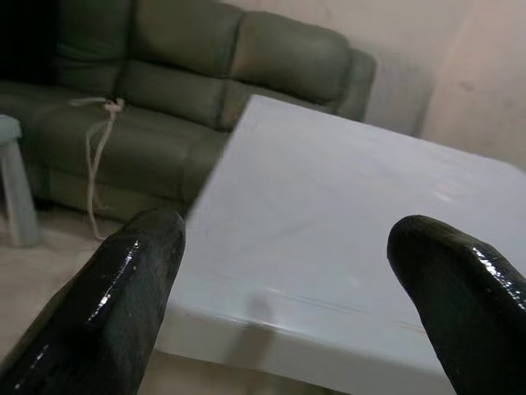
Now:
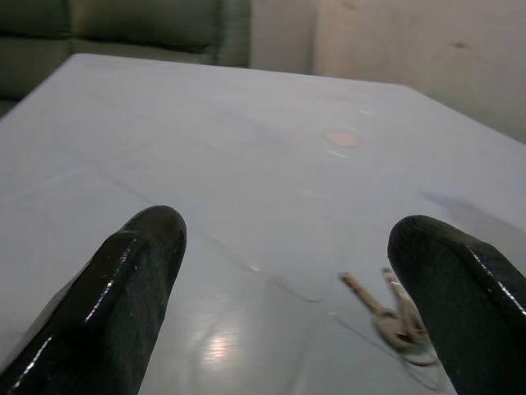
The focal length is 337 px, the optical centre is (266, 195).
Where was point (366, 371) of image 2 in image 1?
hidden
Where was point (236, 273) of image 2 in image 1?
[380, 236]
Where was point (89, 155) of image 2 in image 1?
[283, 159]
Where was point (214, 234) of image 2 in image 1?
[365, 216]
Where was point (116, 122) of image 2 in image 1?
[290, 144]
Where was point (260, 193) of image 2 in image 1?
[390, 205]
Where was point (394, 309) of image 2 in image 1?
hidden
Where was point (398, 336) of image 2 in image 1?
hidden
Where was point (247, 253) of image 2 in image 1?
[385, 230]
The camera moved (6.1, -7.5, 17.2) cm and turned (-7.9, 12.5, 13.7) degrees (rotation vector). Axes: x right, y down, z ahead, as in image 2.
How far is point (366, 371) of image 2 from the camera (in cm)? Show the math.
In image 1: hidden, so can't triangulate
Depth ≈ 16.0 cm
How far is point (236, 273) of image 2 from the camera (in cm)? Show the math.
In image 1: (380, 236)
Lens distortion: small
With the camera's turn undone = (380, 236) rotated by (7.9, -12.5, -13.7) degrees = (304, 171)
Shift in y = 171 − 273 = -102 px
Pixels from centre = 171 − 195 = -24 px
Depth = (focal length × move down − pixels from centre × move ahead) / shift = (337 × (-7.5) − (-24) × 17.2) / (-102) = (-2527.5 − (-412.8)) / (-102) = -2114.7 / (-102) = 20.7 cm
